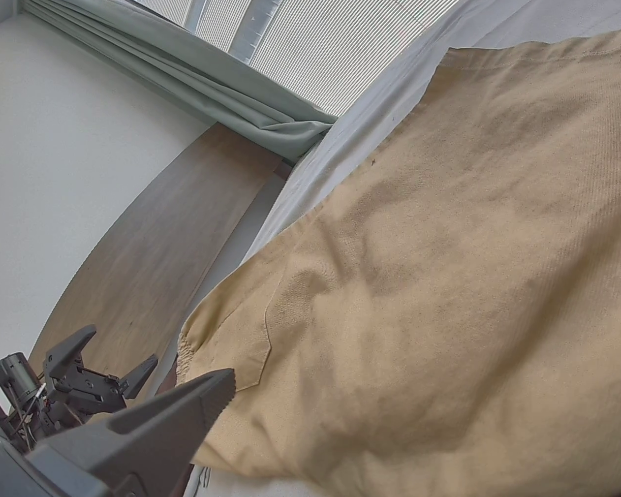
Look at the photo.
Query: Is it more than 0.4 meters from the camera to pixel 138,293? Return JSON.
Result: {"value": true}
